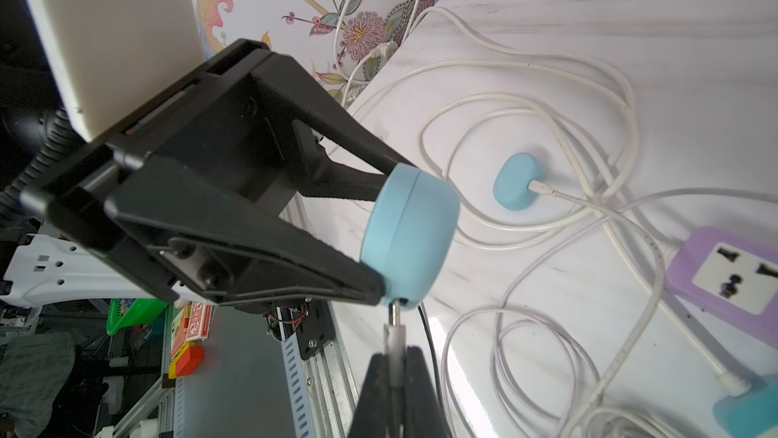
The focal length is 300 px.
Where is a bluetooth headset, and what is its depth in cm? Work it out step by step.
Pixel: (410, 234)
Opposite edges: (381, 304), (432, 175)
Apparent span = sqrt((432 - 381)^2 + (304 - 175)^2) = 139 px
Physical span: about 4.2 cm
Depth = focal length * physical span / apparent span = 300 * 4.2 / 139 = 9.1 cm
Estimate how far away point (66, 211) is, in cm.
8.9
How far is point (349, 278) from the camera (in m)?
0.091
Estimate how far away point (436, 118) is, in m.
0.454
